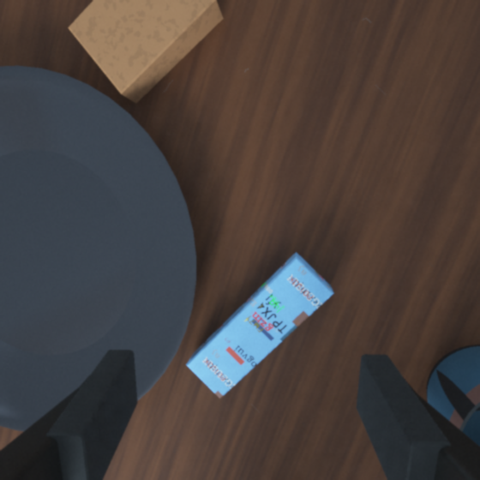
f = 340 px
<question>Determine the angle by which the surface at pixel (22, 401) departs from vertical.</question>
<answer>approximately 66 degrees</answer>
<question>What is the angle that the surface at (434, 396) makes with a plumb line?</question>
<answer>approximately 9 degrees</answer>
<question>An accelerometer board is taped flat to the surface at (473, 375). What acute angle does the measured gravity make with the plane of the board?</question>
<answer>approximately 4 degrees</answer>
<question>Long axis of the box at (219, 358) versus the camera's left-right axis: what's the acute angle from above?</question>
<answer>approximately 46 degrees</answer>
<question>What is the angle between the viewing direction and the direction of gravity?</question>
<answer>approximately 11 degrees</answer>
